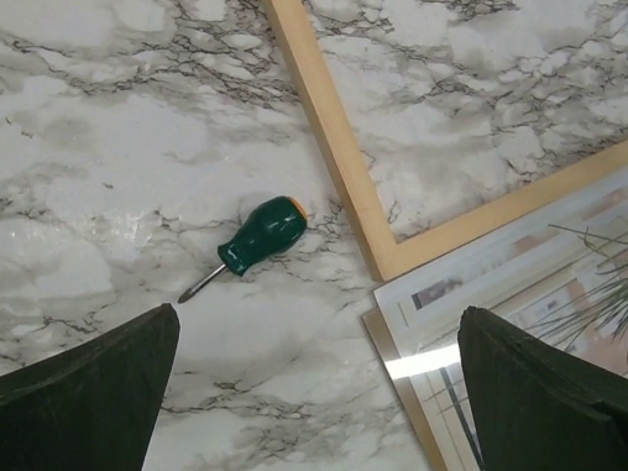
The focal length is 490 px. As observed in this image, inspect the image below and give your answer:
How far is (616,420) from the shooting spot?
6.3cm

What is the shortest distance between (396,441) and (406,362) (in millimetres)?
60

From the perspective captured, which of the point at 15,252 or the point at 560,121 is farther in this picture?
the point at 560,121

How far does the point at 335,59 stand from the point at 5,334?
28.2 centimetres

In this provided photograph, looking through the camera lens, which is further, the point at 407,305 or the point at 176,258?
the point at 407,305

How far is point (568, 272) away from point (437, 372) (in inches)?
5.81

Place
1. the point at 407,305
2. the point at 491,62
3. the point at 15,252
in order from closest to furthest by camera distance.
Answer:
the point at 15,252 → the point at 407,305 → the point at 491,62

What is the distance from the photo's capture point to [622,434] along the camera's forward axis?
0.061m

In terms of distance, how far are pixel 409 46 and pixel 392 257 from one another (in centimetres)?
16.8

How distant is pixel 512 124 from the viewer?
398mm

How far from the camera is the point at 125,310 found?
0.310 m

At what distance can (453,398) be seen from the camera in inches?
14.15

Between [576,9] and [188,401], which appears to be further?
[576,9]

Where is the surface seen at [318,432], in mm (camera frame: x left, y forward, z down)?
(-3, 336, 139)

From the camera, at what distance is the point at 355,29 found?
36.8 centimetres

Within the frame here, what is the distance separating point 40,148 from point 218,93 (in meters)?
0.116

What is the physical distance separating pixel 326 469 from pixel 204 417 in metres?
0.095

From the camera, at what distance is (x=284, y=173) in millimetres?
345

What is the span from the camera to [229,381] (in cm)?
32.3

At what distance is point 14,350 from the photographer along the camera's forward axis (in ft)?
0.961

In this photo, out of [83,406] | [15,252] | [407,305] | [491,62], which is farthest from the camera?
[491,62]

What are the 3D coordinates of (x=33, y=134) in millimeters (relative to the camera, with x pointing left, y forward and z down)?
(170, 306, -61)

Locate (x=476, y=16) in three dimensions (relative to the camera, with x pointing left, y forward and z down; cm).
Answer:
(-13.4, 39.7, -18.0)
